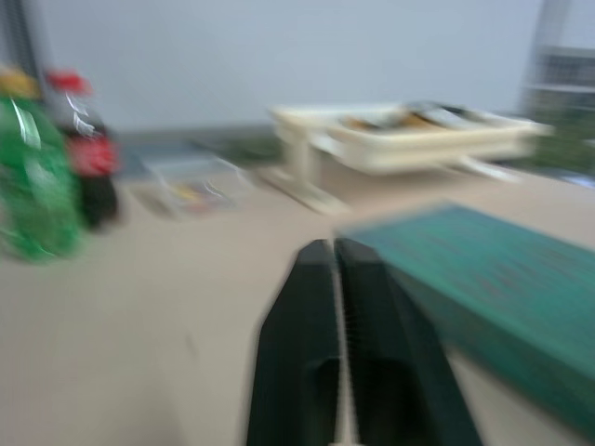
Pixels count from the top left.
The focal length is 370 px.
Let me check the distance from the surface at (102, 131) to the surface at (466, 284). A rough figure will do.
13 in
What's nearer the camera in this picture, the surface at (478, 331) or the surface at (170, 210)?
the surface at (478, 331)
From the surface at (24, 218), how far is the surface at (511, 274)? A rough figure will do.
15 in
